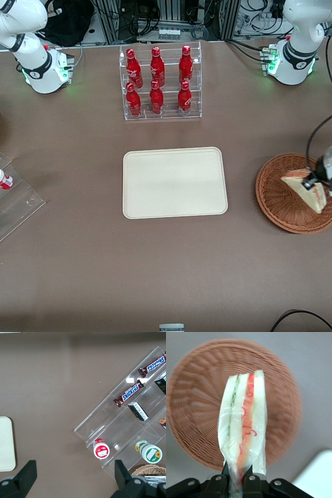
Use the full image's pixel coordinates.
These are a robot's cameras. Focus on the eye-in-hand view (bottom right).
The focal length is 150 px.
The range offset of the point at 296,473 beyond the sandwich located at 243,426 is 26.2cm.
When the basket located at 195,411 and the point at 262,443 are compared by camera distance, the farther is the basket located at 195,411.
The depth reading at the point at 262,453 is 14.3cm.
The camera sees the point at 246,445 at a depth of 13.7cm.
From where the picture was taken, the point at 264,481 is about 12.1cm away.
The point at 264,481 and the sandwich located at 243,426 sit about 5.1cm from each other.
